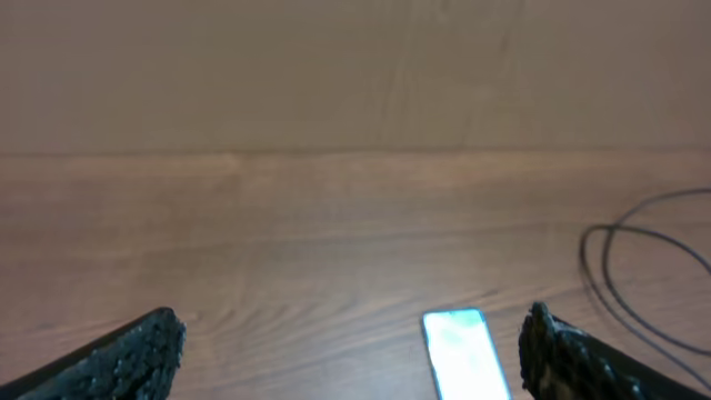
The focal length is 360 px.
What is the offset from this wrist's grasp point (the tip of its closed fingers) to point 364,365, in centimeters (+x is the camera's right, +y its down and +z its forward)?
(1.0, 14.8, 30.3)

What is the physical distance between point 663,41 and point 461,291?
458 millimetres

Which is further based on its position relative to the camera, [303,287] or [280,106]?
[280,106]

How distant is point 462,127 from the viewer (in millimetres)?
586

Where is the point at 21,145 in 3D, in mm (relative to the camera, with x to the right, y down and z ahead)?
(-480, -80, 513)

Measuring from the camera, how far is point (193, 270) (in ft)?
1.456

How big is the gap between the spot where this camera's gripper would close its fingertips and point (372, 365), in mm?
338

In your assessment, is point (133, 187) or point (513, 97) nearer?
point (133, 187)

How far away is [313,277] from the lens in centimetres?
45.4

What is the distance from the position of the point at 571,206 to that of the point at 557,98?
17.1cm

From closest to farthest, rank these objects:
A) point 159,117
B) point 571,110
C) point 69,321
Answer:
1. point 69,321
2. point 159,117
3. point 571,110

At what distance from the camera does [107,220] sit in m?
0.473

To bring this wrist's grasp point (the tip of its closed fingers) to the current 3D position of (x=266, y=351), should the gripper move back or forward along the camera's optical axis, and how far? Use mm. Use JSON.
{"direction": "forward", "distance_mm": 301}

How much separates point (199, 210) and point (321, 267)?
0.189 m

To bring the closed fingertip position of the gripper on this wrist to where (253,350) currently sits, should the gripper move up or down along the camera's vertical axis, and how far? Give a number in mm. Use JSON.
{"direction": "down", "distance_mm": 131}

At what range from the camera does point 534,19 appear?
459mm

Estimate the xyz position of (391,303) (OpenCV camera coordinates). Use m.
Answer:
(0.043, 0.127, 0.444)

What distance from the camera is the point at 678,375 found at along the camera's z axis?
1.396 ft

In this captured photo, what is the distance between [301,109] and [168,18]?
193mm

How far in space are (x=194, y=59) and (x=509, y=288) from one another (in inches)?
19.50

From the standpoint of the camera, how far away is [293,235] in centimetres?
48.9

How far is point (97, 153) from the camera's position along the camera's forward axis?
53.9 cm

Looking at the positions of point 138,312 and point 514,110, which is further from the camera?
point 514,110

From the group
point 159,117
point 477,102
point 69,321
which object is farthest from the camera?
point 477,102

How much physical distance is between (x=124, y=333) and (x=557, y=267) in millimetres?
540

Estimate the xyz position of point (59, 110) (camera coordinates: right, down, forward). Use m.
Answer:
(-0.397, -0.121, 0.478)

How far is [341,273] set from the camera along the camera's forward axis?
18.16 inches
